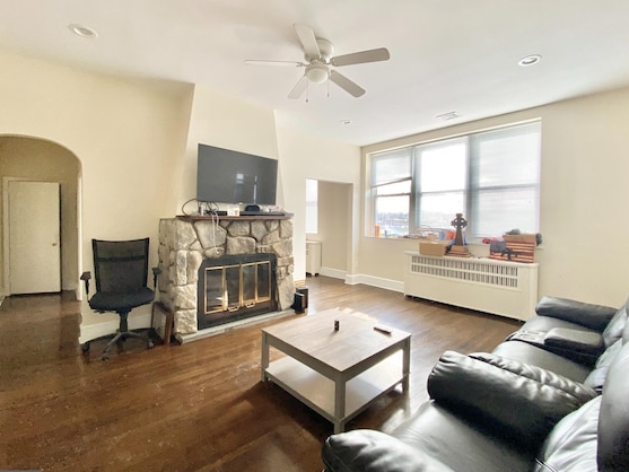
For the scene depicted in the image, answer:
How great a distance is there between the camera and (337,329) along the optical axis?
7.77 feet

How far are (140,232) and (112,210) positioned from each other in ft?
1.18

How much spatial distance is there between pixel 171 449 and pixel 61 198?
4.95 meters

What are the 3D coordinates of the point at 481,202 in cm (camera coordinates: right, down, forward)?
(246, -50, 436)

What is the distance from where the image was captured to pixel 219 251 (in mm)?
3400

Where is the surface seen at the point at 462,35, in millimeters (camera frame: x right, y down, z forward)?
(1161, -1576, 2286)

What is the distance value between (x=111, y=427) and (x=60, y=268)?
4232mm

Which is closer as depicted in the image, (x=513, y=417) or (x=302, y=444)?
(x=513, y=417)

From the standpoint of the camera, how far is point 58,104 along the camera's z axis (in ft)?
9.30

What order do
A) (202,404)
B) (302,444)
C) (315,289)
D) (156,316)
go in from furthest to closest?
(315,289) > (156,316) > (202,404) > (302,444)

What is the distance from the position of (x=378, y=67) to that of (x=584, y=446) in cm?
293

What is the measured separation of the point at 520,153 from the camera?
4007 millimetres

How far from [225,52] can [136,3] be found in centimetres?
73

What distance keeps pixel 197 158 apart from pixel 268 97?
3.70ft

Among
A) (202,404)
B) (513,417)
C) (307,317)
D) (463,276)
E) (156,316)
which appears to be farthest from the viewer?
(463,276)

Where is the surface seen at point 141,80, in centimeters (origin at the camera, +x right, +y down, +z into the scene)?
(-185, -166, 312)

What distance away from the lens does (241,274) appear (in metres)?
3.67

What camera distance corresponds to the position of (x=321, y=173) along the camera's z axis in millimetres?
5233

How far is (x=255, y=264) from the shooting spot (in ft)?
12.5

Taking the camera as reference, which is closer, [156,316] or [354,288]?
[156,316]

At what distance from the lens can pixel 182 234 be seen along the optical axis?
308 centimetres

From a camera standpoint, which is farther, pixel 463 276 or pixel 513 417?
pixel 463 276

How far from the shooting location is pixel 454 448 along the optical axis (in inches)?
45.0
